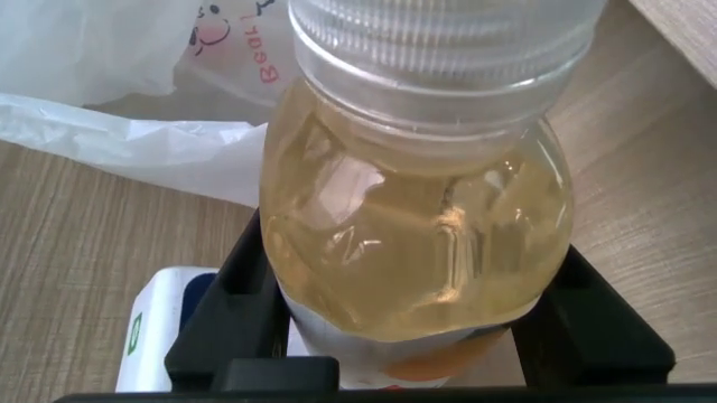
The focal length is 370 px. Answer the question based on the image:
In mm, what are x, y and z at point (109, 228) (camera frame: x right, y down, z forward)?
(-144, 18, 209)

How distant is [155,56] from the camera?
23.7 centimetres

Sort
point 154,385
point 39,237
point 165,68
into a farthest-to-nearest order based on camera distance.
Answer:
point 165,68, point 39,237, point 154,385

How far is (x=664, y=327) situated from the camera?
0.915ft

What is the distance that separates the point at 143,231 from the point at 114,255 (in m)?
0.022

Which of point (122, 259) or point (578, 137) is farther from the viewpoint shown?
point (578, 137)

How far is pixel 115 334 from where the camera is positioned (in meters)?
0.184

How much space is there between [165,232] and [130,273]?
0.033 metres

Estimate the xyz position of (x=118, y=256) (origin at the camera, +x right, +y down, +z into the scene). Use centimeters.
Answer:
(-13.6, 3.3, 20.3)

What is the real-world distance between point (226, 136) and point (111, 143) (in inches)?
1.71

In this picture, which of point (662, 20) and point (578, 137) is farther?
point (578, 137)

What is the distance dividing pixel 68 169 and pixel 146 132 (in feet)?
0.383

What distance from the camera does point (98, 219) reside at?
20.8 cm

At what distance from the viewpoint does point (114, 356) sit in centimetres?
17.9

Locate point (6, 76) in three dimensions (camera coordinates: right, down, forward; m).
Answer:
(-0.171, -0.059, 0.174)

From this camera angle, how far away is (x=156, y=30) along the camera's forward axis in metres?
0.227

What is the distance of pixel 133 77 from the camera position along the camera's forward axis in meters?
0.240

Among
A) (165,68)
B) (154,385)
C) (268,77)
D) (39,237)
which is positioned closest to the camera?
(154,385)

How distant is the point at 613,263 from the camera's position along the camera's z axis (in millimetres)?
318

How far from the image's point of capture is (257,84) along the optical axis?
12.49 inches

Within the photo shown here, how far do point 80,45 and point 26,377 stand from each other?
0.176 meters

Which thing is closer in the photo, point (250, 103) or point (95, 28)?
point (95, 28)

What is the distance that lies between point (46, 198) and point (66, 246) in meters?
0.031
